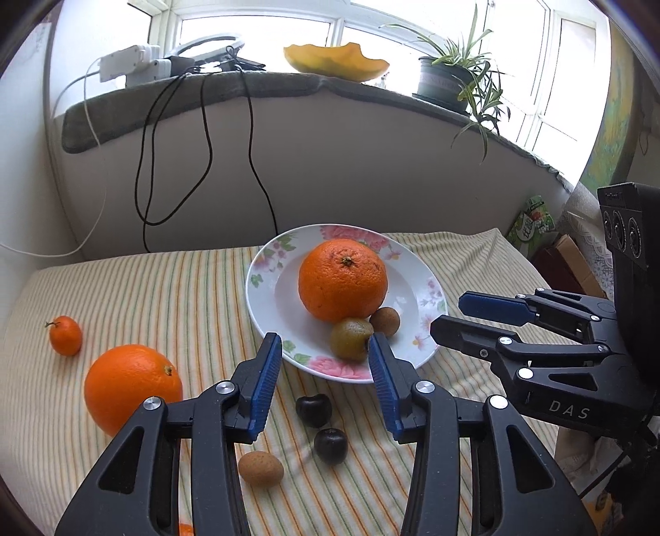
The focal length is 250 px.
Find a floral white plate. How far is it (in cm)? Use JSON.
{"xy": [267, 297], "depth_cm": 20.4}
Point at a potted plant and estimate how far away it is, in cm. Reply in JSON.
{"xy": [445, 78], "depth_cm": 36.4}
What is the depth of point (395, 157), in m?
0.417
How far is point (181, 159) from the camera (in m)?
0.303
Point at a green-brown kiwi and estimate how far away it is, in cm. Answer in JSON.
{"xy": [351, 340], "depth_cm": 16.8}
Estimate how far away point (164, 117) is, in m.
0.251
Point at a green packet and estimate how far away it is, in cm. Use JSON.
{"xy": [530, 225], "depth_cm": 61.2}
